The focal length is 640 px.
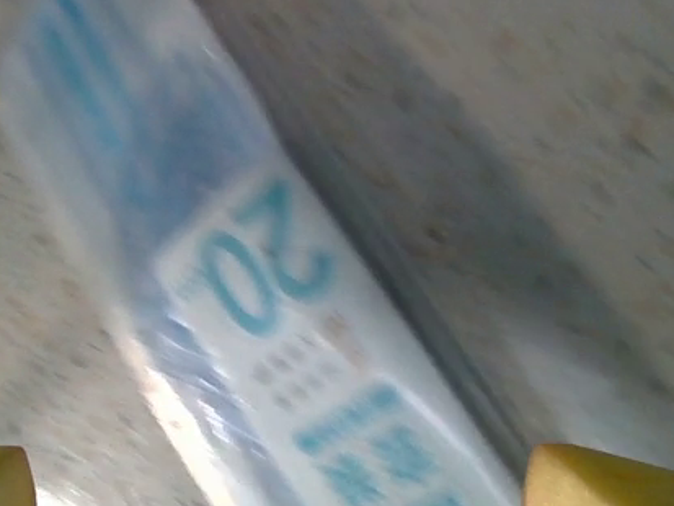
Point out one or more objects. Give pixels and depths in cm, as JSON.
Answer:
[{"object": "ruler pack", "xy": [250, 317], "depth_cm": 14.8}]

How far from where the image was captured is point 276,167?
14.3 cm

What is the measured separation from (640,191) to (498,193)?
0.023m

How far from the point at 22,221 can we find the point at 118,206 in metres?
0.045

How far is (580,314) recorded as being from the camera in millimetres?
119

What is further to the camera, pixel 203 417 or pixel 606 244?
pixel 203 417

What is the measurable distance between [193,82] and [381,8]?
0.050m

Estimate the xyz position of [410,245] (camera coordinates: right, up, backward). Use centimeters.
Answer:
(1.5, 0.2, -13.2)

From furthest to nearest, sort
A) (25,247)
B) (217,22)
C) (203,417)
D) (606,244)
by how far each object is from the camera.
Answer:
(25,247)
(203,417)
(217,22)
(606,244)

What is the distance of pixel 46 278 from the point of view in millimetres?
190

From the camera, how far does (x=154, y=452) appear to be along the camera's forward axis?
0.590 feet

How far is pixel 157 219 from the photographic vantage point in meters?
0.163

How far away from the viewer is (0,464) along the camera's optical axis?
0.081 m

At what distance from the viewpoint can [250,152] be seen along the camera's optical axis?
0.146m

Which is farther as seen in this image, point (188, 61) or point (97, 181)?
point (97, 181)

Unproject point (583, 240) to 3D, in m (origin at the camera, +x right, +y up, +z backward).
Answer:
(0.043, 0.002, -0.117)

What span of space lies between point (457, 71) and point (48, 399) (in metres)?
0.163

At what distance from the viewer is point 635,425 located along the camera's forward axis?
0.118 meters
